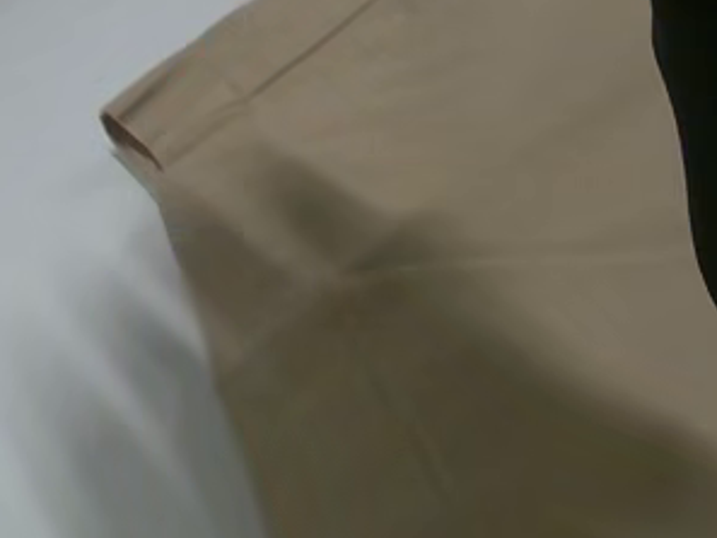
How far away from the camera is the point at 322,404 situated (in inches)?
7.60

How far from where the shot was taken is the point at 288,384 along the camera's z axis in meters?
0.200

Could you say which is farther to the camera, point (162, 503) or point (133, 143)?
point (133, 143)

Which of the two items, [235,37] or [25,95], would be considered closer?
[235,37]

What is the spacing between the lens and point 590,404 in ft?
0.540

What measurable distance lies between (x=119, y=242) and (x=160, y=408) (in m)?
0.074

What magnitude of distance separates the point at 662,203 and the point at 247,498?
0.327ft

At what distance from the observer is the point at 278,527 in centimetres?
17.9

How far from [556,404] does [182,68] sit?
193 mm

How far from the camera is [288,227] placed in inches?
9.05

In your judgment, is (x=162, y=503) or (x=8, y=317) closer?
(x=162, y=503)

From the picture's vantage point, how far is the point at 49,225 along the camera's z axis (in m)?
0.300

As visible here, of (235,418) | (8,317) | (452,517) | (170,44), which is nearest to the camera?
(452,517)

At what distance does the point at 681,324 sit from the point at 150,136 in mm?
180

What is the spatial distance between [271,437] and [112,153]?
0.157 meters

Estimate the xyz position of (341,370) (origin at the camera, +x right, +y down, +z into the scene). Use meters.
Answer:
(-0.004, 0.021, 0.196)

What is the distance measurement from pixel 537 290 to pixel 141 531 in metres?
0.093

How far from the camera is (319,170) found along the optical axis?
0.239 meters

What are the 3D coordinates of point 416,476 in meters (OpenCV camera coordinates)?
(0.010, 0.037, 0.172)

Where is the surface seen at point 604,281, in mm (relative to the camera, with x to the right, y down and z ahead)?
(45, 2, 183)

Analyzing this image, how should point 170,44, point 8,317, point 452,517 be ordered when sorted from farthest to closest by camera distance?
point 170,44 > point 8,317 > point 452,517

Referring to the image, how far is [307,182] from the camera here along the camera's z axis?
0.238m

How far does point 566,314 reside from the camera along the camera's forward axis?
17.9 centimetres
